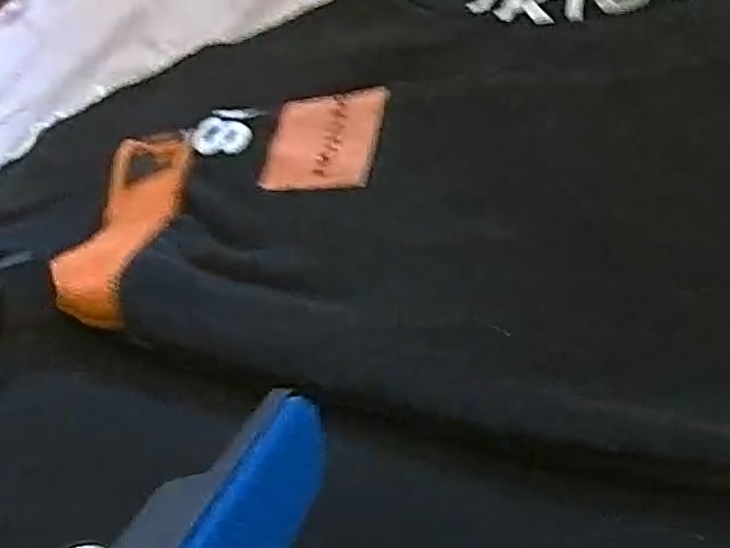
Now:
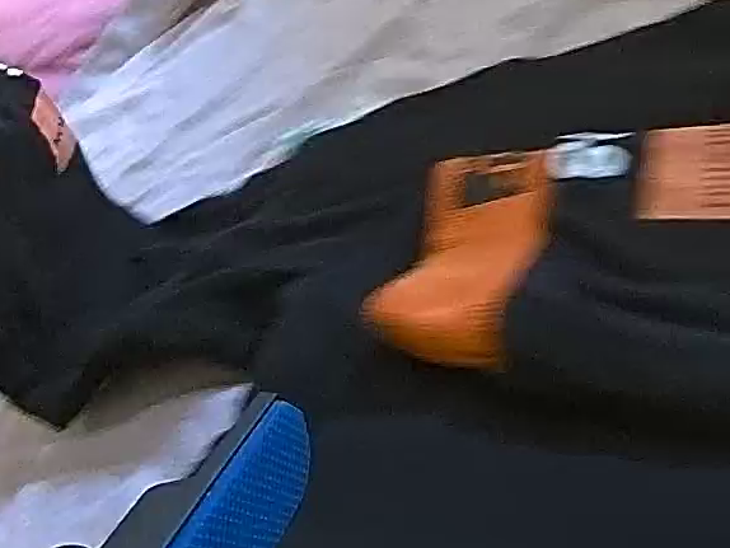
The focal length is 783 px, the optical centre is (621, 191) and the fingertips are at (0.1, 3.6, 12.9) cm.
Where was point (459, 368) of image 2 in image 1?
[104, 331]
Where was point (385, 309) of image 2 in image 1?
[54, 279]
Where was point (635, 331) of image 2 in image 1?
[223, 295]
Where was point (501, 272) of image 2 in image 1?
[131, 244]
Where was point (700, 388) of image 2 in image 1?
[252, 348]
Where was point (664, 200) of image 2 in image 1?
[281, 171]
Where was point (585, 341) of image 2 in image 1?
[181, 305]
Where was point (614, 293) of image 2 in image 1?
[216, 260]
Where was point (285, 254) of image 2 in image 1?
[2, 235]
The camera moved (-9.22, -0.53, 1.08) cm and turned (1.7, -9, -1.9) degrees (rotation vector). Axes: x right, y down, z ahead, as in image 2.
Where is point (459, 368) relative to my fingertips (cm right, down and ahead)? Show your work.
In image 1: (104, 331)
Lens distortion: too large to triangulate
Depth by eye ≈ 23.5 cm
Right of the camera ≈ -5.0 cm
Down from the camera ≈ 5.5 cm
From the fingertips = (right, down, depth) - fingertips = (-5.0, 5.5, 23.5) - (0.1, 3.6, 12.9) = (-5.1, 1.9, 10.6) cm
Between the fingers? no
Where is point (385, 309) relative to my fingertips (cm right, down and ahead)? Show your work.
In image 1: (54, 279)
Lens distortion: too large to triangulate
Depth by eye ≈ 24.8 cm
Right of the camera ≈ -7.8 cm
Down from the camera ≈ 3.9 cm
From the fingertips = (right, down, depth) - fingertips = (-7.8, 3.9, 24.8) - (0.1, 3.6, 12.9) = (-7.9, 0.3, 11.9) cm
Between the fingers? no
